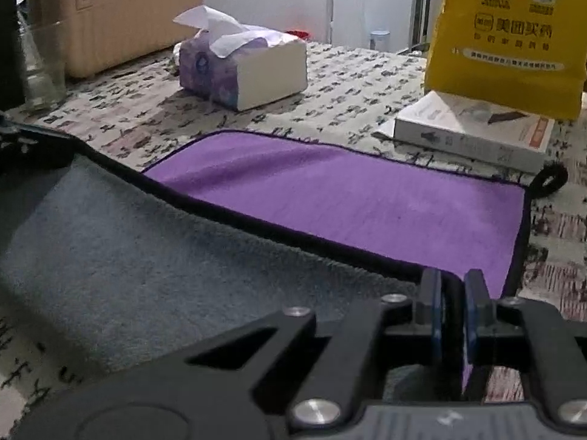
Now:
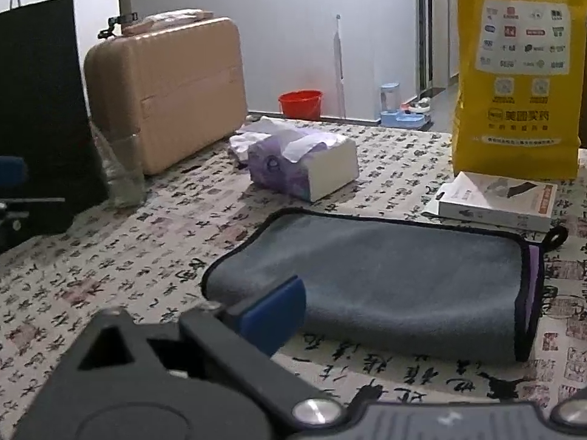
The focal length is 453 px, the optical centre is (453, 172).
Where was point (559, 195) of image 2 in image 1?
[556, 134]
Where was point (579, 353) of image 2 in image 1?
hidden
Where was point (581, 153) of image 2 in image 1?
[585, 95]
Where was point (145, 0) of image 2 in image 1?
out of view
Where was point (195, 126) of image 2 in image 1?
[137, 27]
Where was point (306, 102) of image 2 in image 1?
hidden
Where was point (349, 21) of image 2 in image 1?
out of view
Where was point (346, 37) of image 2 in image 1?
out of view
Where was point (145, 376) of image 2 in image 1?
on the gripper
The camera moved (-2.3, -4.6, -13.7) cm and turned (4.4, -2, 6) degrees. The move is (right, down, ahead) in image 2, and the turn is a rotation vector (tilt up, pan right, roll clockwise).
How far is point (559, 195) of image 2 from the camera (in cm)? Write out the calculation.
In image 1: (556, 134)
Lens distortion: small
Corrected for the turn = (556, 134) rotated by (-4.4, 2, -6) degrees = (570, 157)
Shift in y = 157 - 195 = -38 px
Pixels from centre = 157 - 172 = -15 px
Depth = (focal length * move down - pixels from centre * move ahead) / shift = (453 * (-4.6) - (-15) * (-13.7)) / (-38) = (-2083.8 - 205.5) / (-38) = -2289.3 / (-38) = 60.2 cm
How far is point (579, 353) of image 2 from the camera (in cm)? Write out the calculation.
In image 1: hidden, so can't triangulate
Depth by eye: about 33.0 cm
